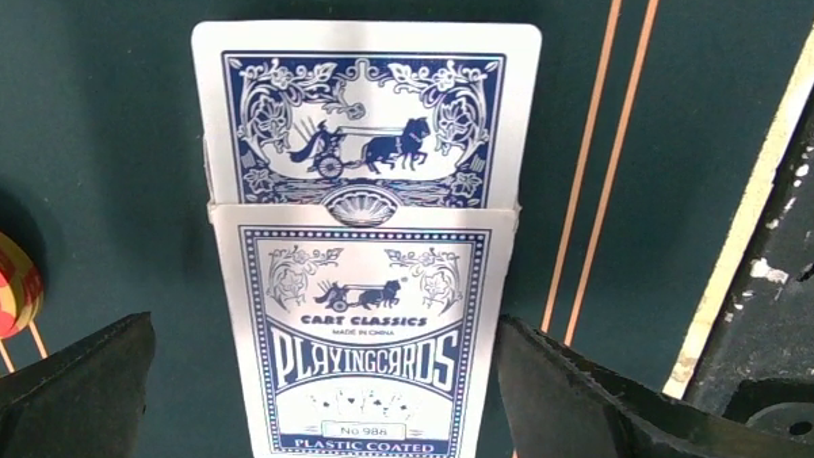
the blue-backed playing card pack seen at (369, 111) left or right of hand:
Right.
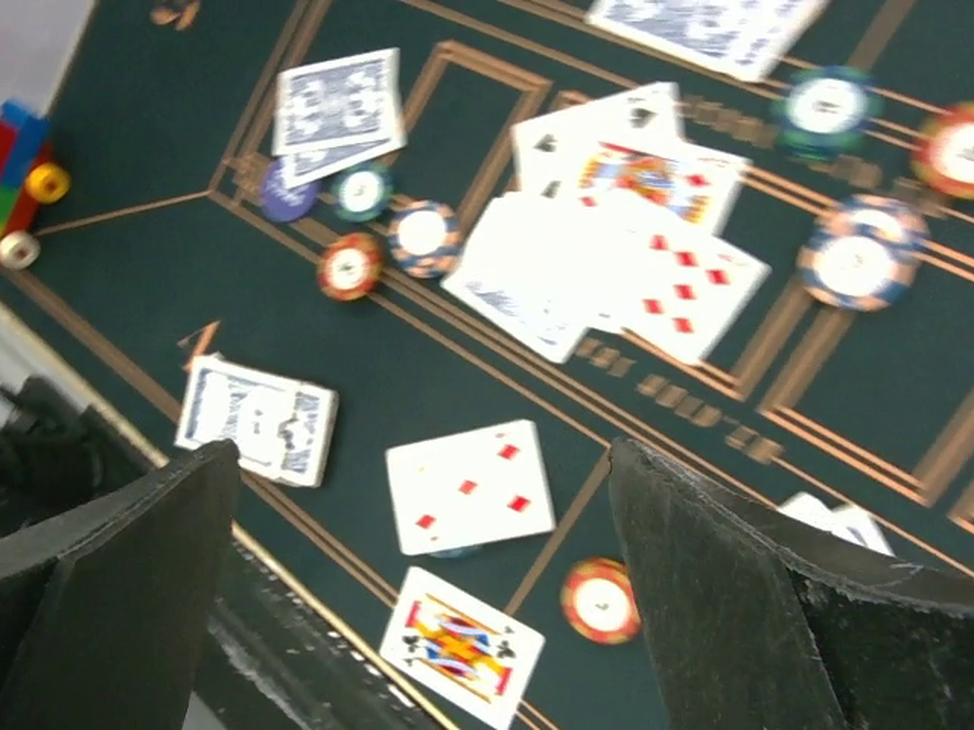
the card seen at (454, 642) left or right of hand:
Right.
